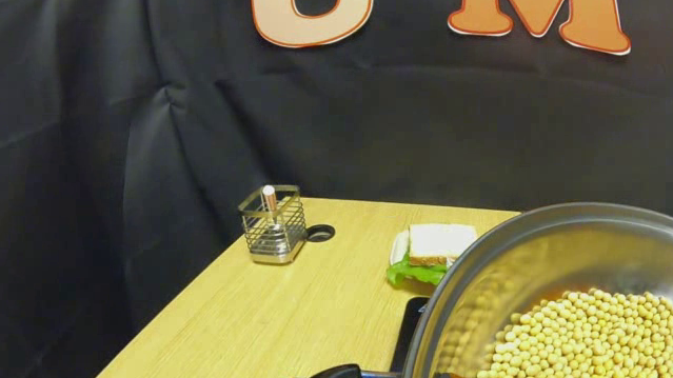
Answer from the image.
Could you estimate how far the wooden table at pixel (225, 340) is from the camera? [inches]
The wooden table at pixel (225, 340) sits about 13.5 inches away.
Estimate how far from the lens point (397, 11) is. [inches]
Somewhere near 21.4 inches.
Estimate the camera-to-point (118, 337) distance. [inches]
It's about 22.4 inches away.
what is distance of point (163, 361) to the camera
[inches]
I'd say 12.0 inches.
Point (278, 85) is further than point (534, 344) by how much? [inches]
Just about 20.9 inches.
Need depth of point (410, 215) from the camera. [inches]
It's roughly 25.0 inches from the lens.
